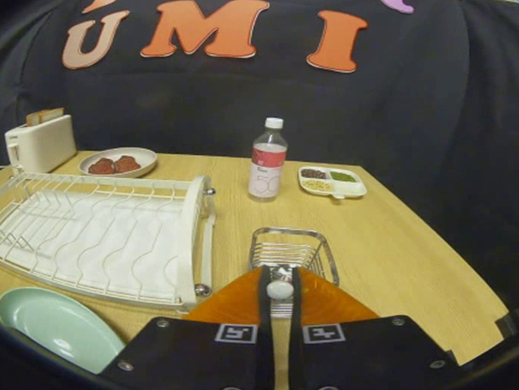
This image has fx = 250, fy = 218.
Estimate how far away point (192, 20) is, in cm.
55.0
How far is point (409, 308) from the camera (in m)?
0.240
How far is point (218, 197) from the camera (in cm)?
47.5
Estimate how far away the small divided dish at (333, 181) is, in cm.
59.7
